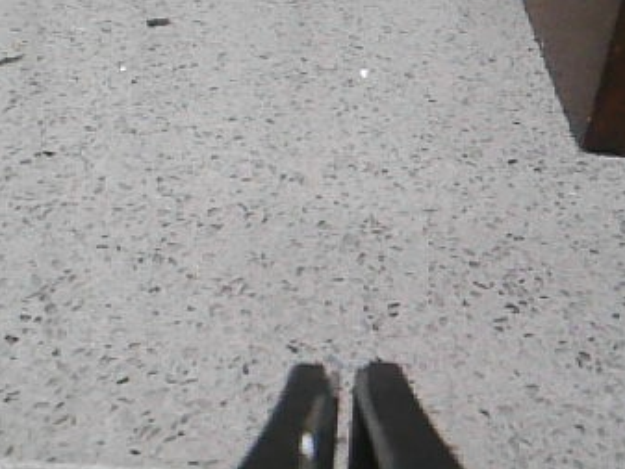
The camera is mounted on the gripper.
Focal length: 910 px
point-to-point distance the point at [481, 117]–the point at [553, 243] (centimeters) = 6.1
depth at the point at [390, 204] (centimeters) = 23.9
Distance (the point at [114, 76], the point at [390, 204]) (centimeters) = 10.1
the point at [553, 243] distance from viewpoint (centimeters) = 23.1
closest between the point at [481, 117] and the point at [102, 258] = point at [102, 258]
